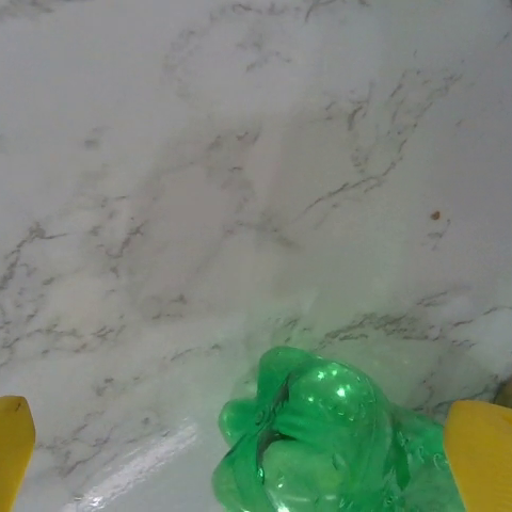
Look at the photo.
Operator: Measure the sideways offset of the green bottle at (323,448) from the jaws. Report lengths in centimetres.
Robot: right by 2.4 centimetres
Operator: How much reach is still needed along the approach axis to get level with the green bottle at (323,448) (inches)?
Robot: approx. 0.7 inches
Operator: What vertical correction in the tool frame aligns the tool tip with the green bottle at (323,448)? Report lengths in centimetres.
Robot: down by 3.0 centimetres
